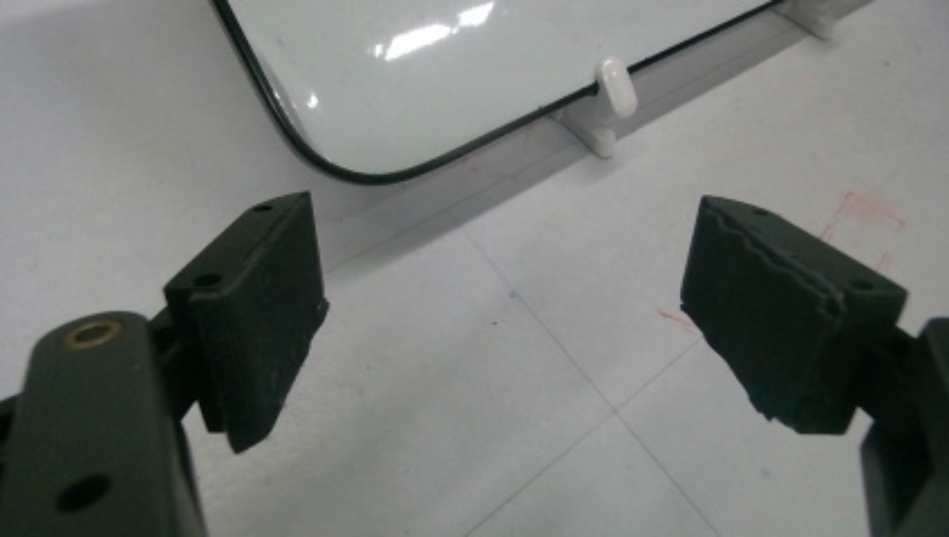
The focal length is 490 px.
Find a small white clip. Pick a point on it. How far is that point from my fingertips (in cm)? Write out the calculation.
Where the fingertips would meet: pixel (496, 247), depth: about 10.8 cm
Small white clip: pixel (587, 117), depth: about 19.6 cm
Ahead = object depth - fingertip depth = 19.6 - 10.8 = 8.8 cm
Right of the fingertips: about 4.1 cm
Down from the fingertips: about -5.7 cm
Distance = sqrt(ahead^2 + right^2 + down^2) = sqrt(8.8^2 + 4.1^2 + (-5.7)^2) = 11.3 cm
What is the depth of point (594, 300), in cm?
16.9
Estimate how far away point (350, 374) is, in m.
0.148
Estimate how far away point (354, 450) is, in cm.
13.7
